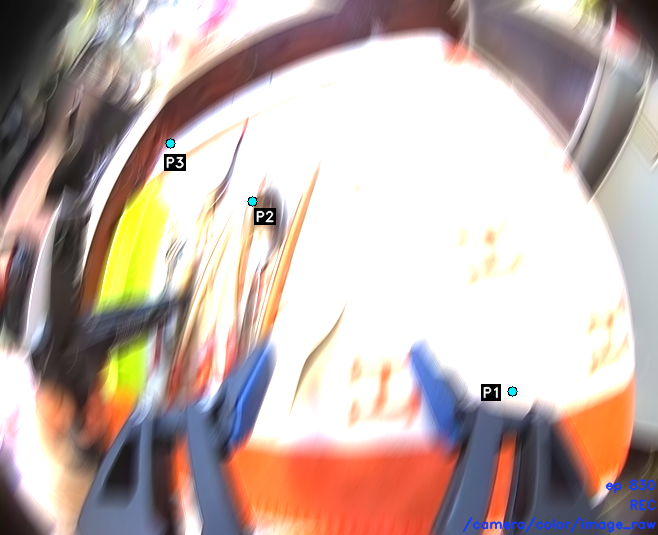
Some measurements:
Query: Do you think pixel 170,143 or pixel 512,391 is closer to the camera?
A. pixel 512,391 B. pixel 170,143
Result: A. pixel 512,391
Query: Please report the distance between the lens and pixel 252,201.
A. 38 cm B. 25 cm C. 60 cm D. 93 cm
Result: B. 25 cm
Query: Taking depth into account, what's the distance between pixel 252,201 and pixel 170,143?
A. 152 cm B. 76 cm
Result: B. 76 cm
